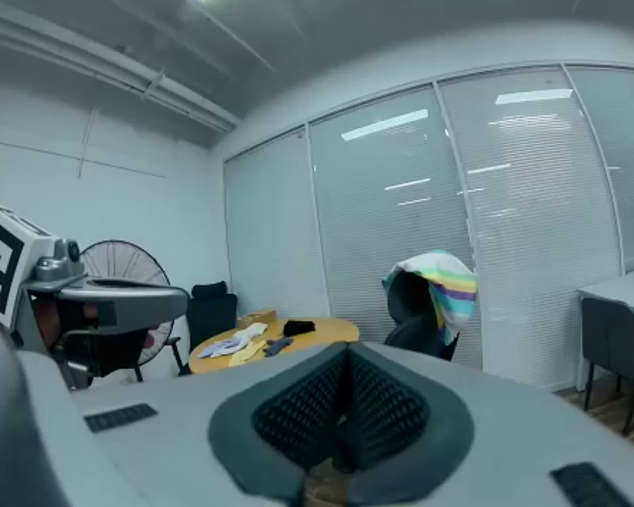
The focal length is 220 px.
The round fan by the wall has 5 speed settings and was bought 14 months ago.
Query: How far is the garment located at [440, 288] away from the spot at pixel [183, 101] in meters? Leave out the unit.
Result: 2.41
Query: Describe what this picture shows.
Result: A wide-angle view of an office-like room shows a gripper in front, a wooden table with small cloth items on it, a striped cloth draped over a black chair, a large fan and a wall of glass panels.
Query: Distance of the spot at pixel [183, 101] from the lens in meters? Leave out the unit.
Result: 1.61
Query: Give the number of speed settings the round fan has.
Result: 5 speed settings
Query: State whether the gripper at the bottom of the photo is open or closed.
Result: Partly open, tips together
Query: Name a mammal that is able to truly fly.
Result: A bat is a mammal that can truly fly.
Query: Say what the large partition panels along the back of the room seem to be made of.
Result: Glass, apparently with blinds
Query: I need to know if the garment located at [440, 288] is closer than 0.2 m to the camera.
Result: Nope.
